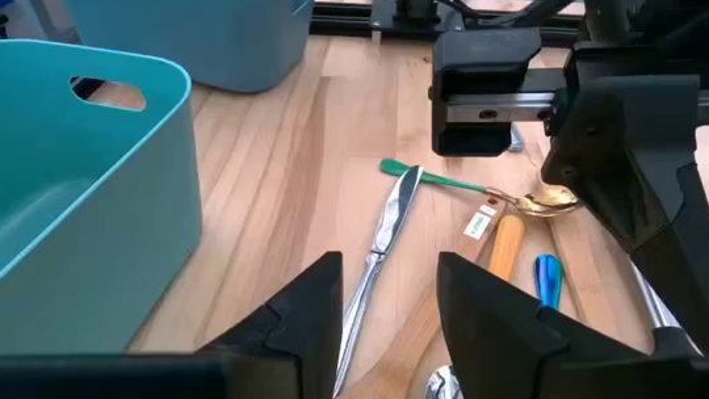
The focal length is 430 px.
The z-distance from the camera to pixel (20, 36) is 258.9 centimeters.
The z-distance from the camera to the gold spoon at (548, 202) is 32.1 centimeters.
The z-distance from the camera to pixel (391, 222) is 32.7 centimeters.
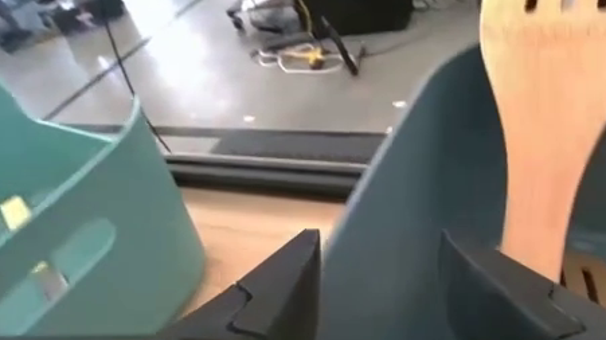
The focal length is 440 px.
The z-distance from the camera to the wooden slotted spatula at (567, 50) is 13.4 centimeters.
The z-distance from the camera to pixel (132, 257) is 23.0 centimeters.
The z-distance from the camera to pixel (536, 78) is 14.0 centimeters.
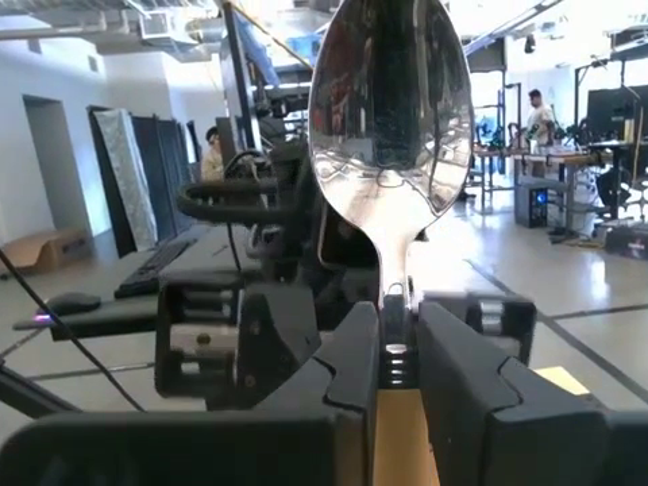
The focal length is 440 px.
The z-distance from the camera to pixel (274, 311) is 19.0 centimeters.
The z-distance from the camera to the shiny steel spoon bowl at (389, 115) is 11.5 centimeters.
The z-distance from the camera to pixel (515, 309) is 21.6 centimeters.
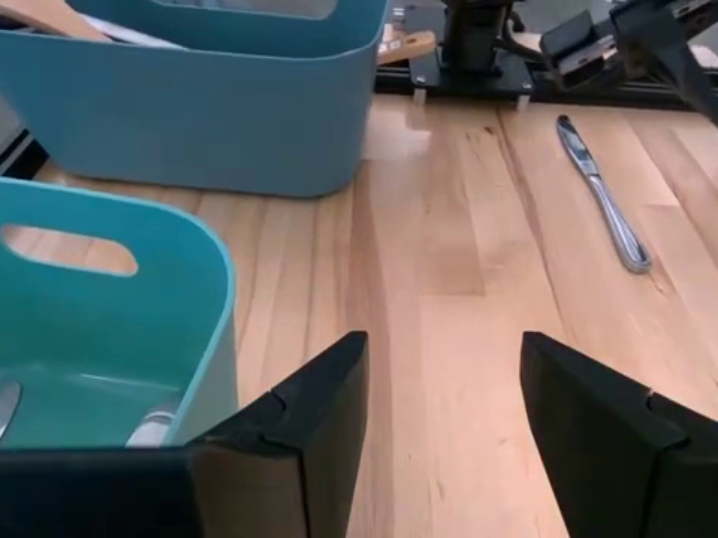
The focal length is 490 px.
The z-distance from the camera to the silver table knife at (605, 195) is 38.1 centimeters.
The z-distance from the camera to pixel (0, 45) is 29.9 centimeters.
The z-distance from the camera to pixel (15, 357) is 26.2 centimeters.
